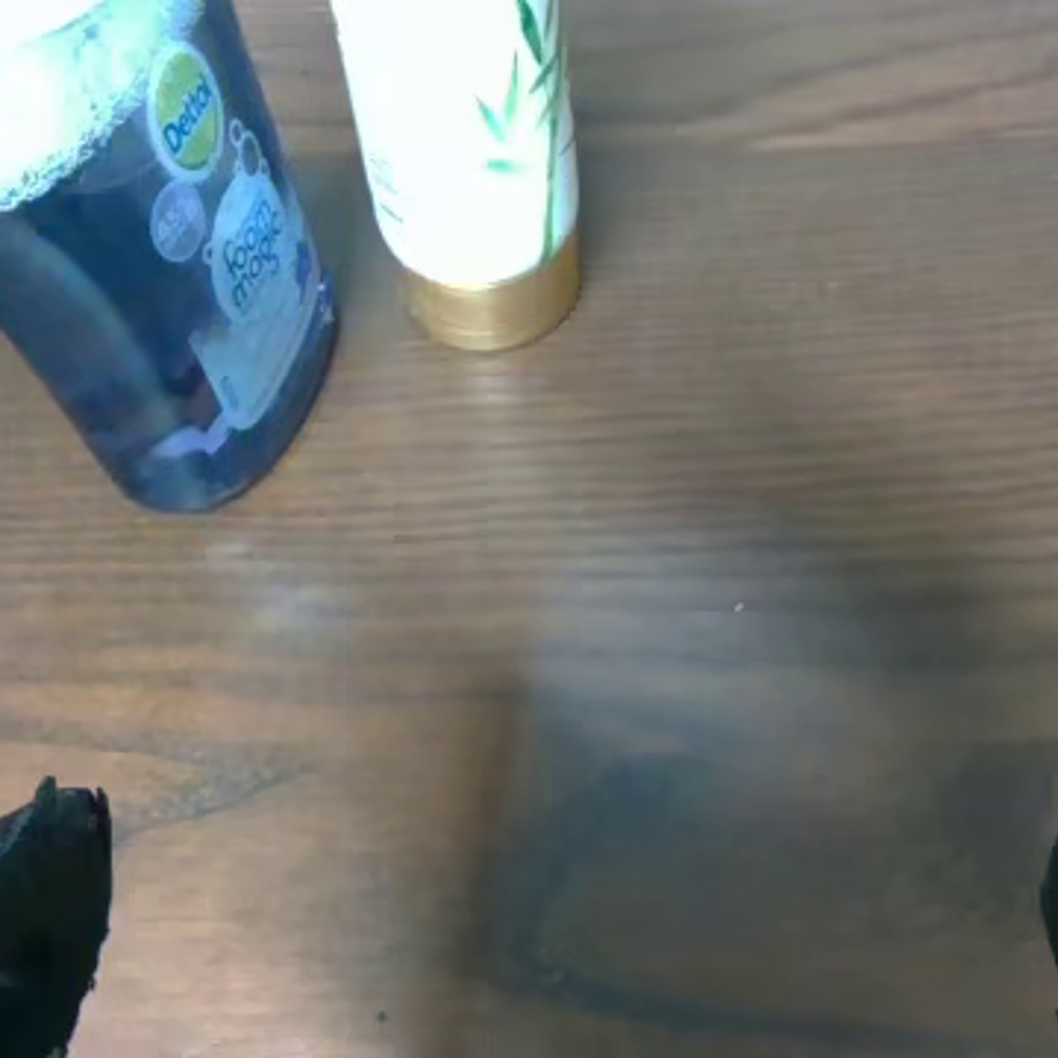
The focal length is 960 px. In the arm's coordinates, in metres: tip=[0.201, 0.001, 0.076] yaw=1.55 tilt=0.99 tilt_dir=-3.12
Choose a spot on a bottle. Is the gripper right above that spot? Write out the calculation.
Bottle: pixel (63, 148)
Where the gripper would land: (606, 982)
Gap right in the picture ≈ -0.081 m
Gap up in the picture ≈ 0.109 m
Picture right, in the arm's axes = (cos(yaw), sin(yaw)) = (cos(1.55), sin(1.55)) = (0.021, 1.000)
Picture up, in the arm's axes = (-sin(yaw), cos(yaw)) = (-1.000, 0.021)
Move = gap right × picture right + gap up × picture up = -0.081 × (0.021, 1.000) + 0.109 × (-1.000, 0.021) = (-0.111, -0.079) m
Goal = tip + move = (0.201, 0.001) + (-0.111, -0.079) = (0.090, -0.078) m
Distance to move = √((-0.111)² + (-0.079)²) = 0.136 m
Lined up (within 0.02 m)? 0.136 ≥ 0.02, so no
